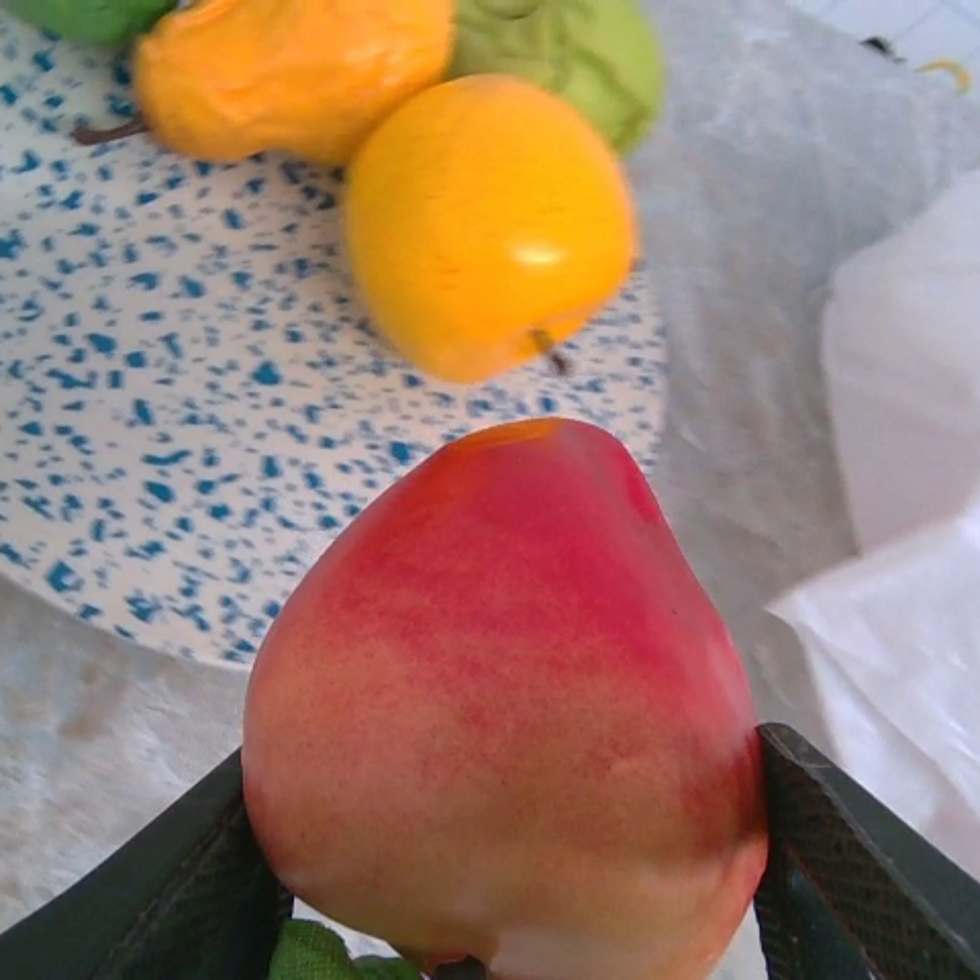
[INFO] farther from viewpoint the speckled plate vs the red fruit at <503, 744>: speckled plate
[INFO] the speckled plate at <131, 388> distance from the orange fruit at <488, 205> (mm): 99
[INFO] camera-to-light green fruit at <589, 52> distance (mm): 240
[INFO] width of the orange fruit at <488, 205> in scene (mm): 74
